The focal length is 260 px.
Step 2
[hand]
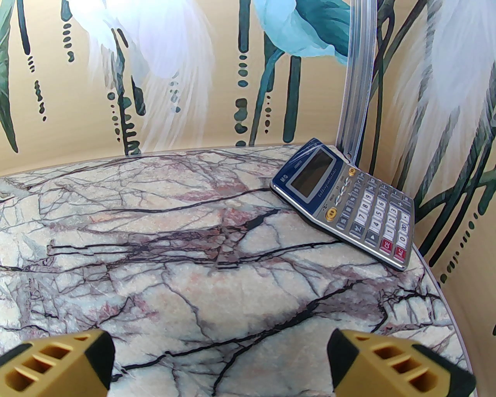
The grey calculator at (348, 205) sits 266 mm from the camera.
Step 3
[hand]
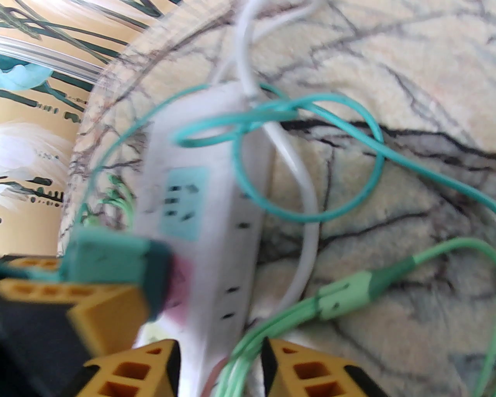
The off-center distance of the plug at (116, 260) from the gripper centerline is 46 mm to the left.
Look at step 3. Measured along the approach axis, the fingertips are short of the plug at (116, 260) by 18 mm.
